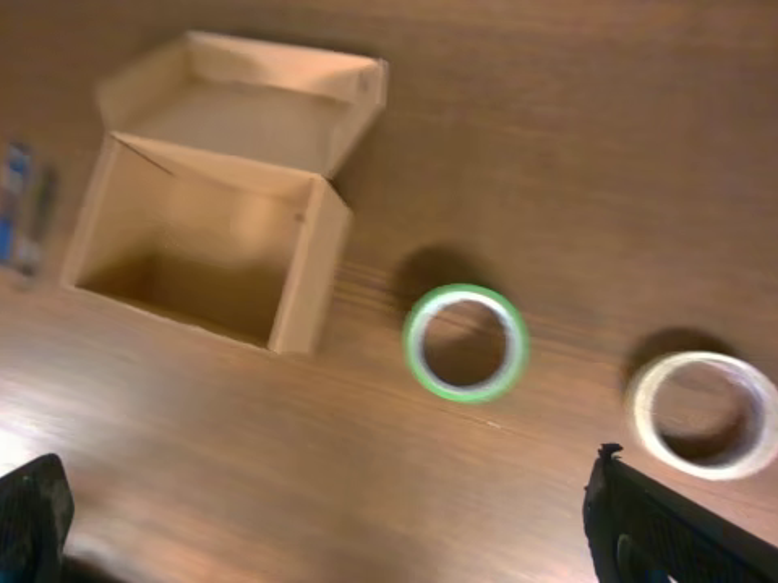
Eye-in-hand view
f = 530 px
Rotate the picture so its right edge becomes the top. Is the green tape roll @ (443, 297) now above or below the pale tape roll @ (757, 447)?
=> below
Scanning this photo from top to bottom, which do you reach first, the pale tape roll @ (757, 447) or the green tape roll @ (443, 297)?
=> the green tape roll
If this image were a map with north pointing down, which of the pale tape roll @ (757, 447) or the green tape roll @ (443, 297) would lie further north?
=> the pale tape roll
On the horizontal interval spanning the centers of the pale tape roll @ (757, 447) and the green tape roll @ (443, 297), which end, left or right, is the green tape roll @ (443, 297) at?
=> left
